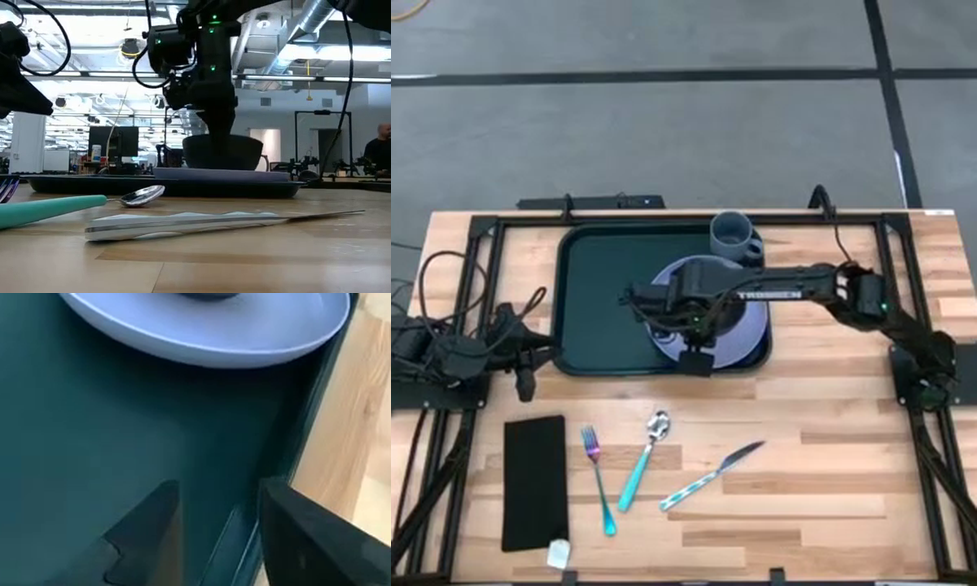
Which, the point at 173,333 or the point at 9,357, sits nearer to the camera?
the point at 9,357

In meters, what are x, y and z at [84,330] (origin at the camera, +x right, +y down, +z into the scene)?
(-0.080, -0.078, 0.325)

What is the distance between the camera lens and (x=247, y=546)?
232 mm

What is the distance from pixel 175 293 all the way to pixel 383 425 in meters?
0.19

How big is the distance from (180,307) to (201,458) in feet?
0.48

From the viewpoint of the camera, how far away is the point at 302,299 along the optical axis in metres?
0.40

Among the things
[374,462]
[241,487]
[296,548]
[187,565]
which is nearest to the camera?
[296,548]

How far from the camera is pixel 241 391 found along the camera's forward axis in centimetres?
31.5

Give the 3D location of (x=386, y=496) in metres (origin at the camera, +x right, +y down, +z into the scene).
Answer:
(0.117, 0.035, 0.286)

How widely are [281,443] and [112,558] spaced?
231mm

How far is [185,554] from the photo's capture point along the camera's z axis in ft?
0.75

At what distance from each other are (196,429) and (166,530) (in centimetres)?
20.8

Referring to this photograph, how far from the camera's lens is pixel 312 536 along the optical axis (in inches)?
2.97

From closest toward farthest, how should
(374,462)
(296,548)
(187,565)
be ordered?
(296,548) < (187,565) < (374,462)

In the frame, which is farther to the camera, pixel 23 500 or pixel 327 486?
pixel 327 486

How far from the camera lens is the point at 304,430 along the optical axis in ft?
0.96

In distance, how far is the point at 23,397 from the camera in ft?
0.90

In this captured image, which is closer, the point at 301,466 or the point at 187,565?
the point at 187,565

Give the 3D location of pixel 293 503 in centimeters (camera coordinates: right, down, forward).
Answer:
(1.9, 1.2, 9.1)

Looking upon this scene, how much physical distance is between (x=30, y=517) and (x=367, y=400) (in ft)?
0.82

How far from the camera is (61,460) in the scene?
250 mm

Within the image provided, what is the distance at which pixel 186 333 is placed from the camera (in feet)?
1.11

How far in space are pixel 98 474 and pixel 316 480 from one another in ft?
0.43
